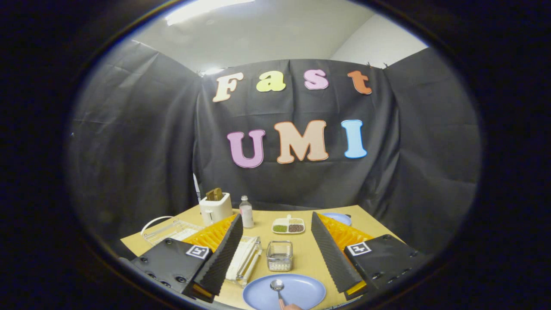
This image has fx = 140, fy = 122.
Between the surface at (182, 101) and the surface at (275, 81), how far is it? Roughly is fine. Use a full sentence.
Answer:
The surface at (182, 101) lies at a distance from the surface at (275, 81) of about 0.84 m.
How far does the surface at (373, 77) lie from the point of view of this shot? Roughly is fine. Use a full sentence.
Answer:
The range from the camera to the surface at (373, 77) is 0.86 m.
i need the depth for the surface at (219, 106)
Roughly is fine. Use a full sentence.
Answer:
The camera is separated from the surface at (219, 106) by 1.07 m.
